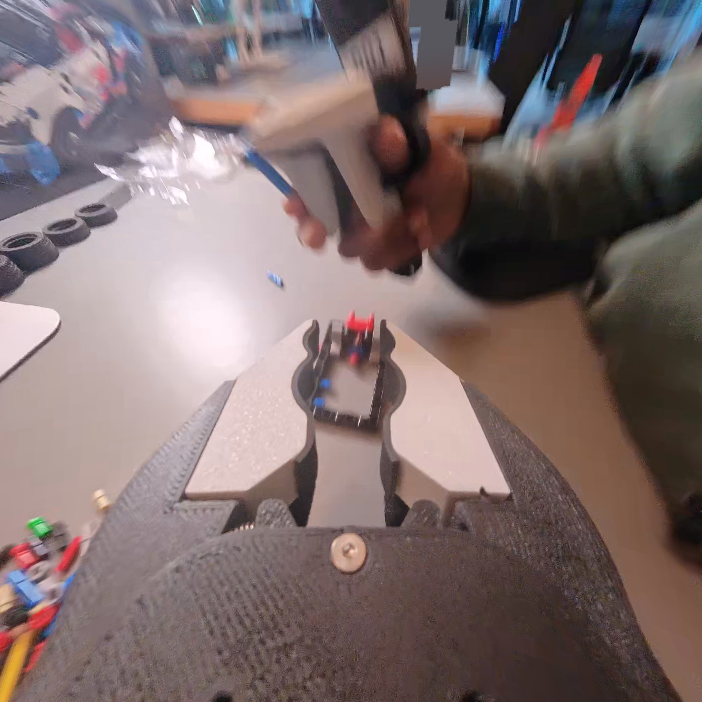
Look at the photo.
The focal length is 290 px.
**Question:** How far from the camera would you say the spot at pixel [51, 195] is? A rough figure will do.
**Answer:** Roughly 43 cm from the viewpoint.

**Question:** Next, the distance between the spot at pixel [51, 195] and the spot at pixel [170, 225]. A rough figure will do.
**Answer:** 21 cm or so.

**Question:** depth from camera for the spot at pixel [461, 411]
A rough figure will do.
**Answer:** Looks like 8 cm.

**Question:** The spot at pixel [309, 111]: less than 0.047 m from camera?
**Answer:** no

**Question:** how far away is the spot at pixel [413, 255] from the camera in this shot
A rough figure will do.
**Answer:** Maybe 21 cm.

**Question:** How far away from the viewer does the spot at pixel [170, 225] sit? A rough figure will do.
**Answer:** Roughly 38 cm.

